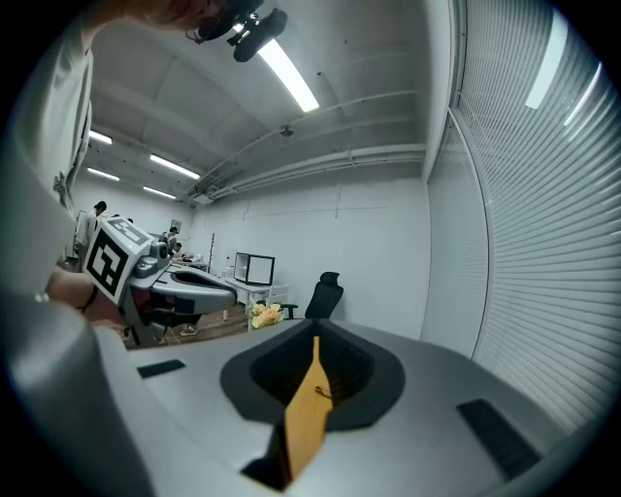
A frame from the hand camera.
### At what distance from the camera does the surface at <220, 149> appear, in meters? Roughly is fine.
Measured from the camera, the surface at <220, 149> is 2.75 m away.

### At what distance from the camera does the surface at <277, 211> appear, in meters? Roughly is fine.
Measured from the camera, the surface at <277, 211> is 2.93 m away.

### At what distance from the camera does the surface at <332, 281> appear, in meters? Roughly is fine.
Measured from the camera, the surface at <332, 281> is 1.82 m away.

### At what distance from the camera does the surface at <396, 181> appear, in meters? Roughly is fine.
Measured from the camera, the surface at <396, 181> is 1.93 m away.

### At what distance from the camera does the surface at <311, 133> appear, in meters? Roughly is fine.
Measured from the camera, the surface at <311, 133> is 2.10 m away.

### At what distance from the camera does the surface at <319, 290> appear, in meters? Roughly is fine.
Measured from the camera, the surface at <319, 290> is 1.97 m away.

